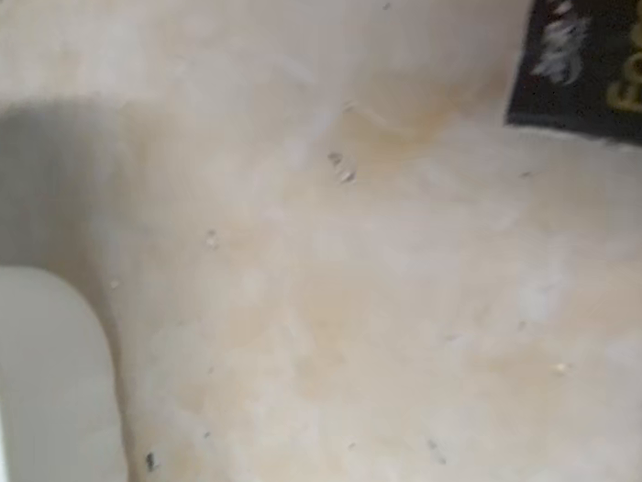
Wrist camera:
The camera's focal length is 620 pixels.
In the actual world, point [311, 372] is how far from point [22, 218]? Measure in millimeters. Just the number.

134

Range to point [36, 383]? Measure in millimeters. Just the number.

182

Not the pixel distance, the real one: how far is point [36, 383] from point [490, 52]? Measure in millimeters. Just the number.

162

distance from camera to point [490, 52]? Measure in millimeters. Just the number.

180

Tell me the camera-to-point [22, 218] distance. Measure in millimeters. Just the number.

242

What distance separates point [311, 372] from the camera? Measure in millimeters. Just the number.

201

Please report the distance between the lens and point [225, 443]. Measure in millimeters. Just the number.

212

